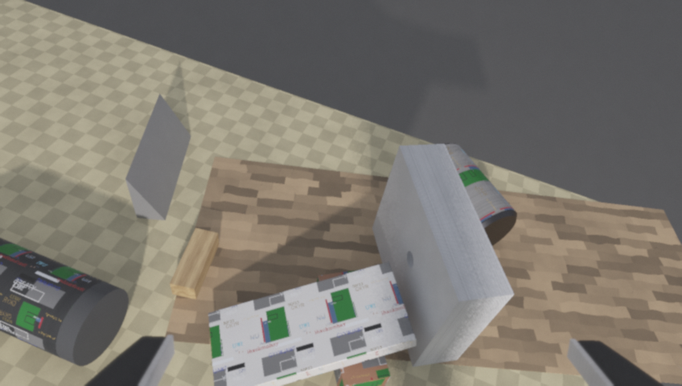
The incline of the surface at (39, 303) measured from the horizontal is 21°.
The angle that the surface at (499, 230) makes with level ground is 90°.
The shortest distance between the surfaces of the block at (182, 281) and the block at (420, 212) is 17 cm.
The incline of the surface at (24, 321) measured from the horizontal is 49°.
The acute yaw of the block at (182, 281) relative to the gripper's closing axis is 80°.
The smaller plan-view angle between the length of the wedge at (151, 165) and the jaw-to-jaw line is 89°.
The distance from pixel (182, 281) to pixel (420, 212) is 23 cm.
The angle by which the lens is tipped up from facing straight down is 41°.
